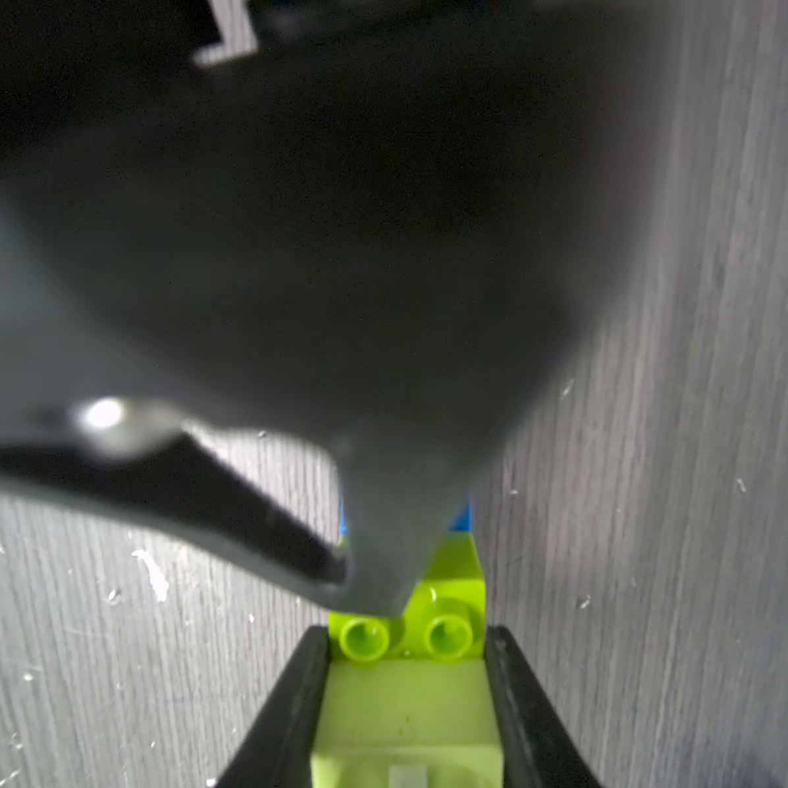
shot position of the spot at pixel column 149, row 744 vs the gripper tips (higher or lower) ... lower
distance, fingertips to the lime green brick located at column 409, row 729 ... 0.8 in
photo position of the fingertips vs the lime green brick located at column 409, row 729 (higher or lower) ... higher
